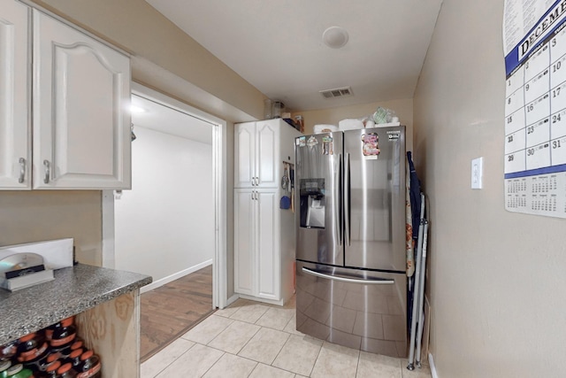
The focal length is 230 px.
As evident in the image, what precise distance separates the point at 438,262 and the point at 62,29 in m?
2.48

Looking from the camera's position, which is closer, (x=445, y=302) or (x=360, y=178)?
(x=445, y=302)

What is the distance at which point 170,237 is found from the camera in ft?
11.8

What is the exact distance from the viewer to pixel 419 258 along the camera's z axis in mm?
1738

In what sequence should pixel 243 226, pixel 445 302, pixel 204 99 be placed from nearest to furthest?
pixel 445 302, pixel 204 99, pixel 243 226

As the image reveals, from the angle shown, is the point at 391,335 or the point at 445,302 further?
the point at 391,335

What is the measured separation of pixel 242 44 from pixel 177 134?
2.20 meters

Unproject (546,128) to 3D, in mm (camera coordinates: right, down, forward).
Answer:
(594, -136, 524)

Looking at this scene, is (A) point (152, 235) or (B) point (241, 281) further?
(A) point (152, 235)

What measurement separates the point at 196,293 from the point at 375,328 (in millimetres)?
2284

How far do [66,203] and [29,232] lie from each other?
20cm

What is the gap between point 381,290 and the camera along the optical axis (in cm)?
179

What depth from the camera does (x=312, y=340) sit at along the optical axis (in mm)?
2084

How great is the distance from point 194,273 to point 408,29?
4.19m

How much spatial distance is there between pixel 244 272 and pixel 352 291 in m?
1.38

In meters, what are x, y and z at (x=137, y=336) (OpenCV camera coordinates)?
(-0.67, 0.68, 1.07)

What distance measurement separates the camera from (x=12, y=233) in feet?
3.65

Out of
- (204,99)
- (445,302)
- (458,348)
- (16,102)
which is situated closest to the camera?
(16,102)

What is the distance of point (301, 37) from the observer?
1797mm

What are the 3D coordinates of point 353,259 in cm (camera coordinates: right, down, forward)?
(57, 57, 188)

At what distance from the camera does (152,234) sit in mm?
3355

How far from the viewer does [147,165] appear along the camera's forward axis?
10.9ft

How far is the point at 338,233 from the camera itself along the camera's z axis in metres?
1.92
